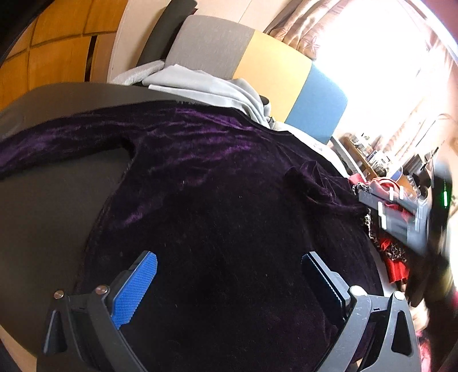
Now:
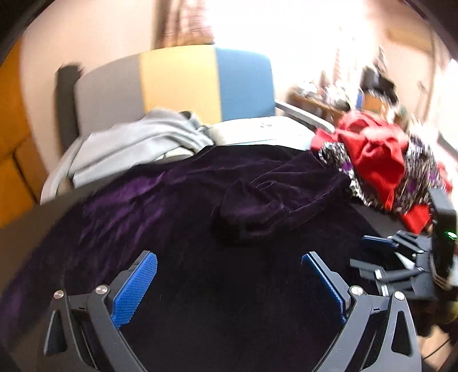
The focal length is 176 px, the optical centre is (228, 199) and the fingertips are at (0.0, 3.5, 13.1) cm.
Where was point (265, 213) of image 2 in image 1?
[322, 190]
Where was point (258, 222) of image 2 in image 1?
[318, 192]
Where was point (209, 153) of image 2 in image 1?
[286, 136]
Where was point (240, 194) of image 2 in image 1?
[309, 171]
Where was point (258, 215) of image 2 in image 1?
[319, 188]
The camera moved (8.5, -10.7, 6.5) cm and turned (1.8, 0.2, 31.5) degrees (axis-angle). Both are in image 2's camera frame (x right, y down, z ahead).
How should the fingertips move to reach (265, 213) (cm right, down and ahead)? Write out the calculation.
In image 1: (322, 190)
Lens distortion: too large to triangulate
Depth ≈ 21.5 cm
Right of the camera = (x − centre x) × depth / focal length = (265 − 228) × 21.5 / 176 = 4.5 cm
Down from the camera = (y − centre y) × depth / focal length = (213 − 199) × 21.5 / 176 = 1.7 cm
From the fingertips = (right, down, depth) − fingertips = (4.5, 1.7, 21.5) − (0.0, 3.5, 13.1) = (4.5, -1.8, 8.4) cm
If I closed now, would that point be between the fingertips? no
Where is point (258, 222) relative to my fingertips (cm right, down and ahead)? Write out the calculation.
In image 1: (318, 192)
Lens distortion: too large to triangulate
Depth ≈ 20.6 cm
Right of the camera = (x − centre x) × depth / focal length = (258 − 228) × 20.6 / 176 = 3.5 cm
Down from the camera = (y − centre y) × depth / focal length = (222 − 199) × 20.6 / 176 = 2.7 cm
From the fingertips = (right, down, depth) − fingertips = (3.5, 2.7, 20.6) − (0.0, 3.5, 13.1) = (3.5, -0.8, 7.5) cm
If I closed now, would that point be between the fingertips? no
